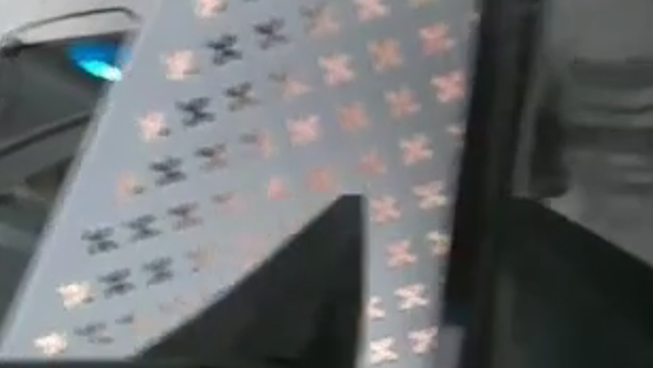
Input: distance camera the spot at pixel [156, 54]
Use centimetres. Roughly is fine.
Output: 16
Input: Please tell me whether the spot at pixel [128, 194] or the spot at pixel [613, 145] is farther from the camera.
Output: spot at pixel [128, 194]
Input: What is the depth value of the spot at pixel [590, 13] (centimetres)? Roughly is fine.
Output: 14
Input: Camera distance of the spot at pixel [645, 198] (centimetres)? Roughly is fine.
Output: 15
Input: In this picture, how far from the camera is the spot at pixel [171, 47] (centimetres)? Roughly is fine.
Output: 16
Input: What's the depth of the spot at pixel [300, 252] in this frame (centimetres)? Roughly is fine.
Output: 9
